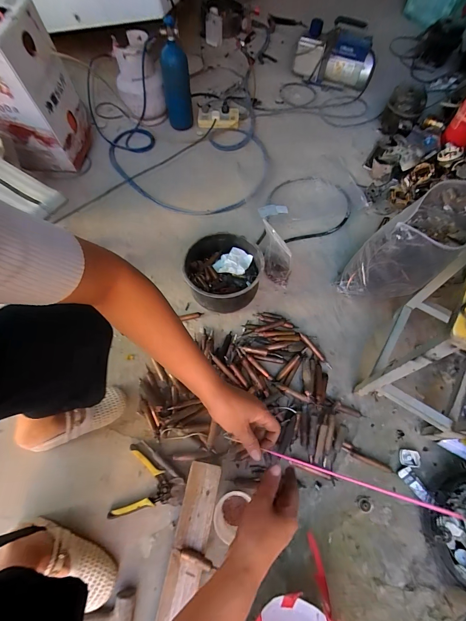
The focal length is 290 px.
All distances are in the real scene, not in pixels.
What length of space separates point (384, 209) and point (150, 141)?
1010 millimetres

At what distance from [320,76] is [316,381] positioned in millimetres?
1454

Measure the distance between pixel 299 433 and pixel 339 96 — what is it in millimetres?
1544

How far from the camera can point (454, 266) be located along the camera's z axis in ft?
2.123

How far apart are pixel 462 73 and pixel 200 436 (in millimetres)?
2038

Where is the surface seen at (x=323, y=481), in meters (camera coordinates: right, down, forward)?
(0.221, 0.419, 0.710)

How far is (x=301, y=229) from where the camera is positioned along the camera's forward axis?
1.052 meters

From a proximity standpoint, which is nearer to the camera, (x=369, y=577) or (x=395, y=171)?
(x=369, y=577)

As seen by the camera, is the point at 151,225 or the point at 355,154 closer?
the point at 151,225

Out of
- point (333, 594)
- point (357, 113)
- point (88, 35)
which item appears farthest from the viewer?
point (357, 113)

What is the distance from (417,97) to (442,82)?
1.690 ft

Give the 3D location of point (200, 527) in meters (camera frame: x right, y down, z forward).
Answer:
(-0.070, 0.466, 0.622)

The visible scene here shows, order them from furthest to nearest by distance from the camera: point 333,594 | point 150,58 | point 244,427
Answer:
point 150,58, point 333,594, point 244,427

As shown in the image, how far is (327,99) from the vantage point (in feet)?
4.624

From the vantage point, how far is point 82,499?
671mm

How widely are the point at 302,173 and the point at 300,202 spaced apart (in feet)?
0.489

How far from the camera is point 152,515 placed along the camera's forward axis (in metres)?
0.670

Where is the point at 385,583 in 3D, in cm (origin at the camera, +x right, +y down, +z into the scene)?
(32.9, 58.9, 62.3)

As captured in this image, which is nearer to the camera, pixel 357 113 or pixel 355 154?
pixel 355 154

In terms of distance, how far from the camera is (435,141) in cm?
118.4

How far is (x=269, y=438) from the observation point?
43.6cm

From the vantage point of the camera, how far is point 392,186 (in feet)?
3.697

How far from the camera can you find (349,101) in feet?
4.560
